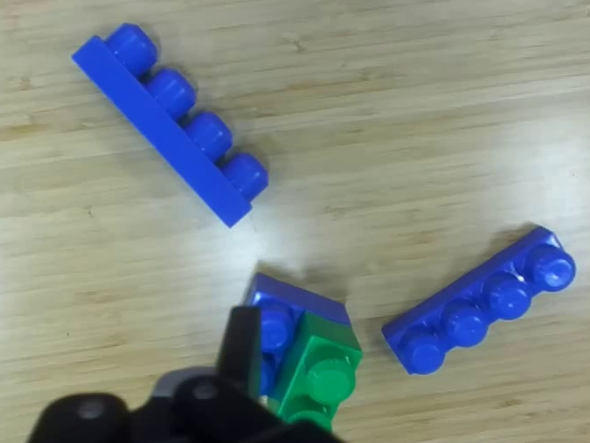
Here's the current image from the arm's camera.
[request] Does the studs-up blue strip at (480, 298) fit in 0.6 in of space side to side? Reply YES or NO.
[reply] NO
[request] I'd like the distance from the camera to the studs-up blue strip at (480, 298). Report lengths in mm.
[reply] ~404 mm
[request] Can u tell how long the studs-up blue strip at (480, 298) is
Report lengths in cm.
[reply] ~12.3 cm
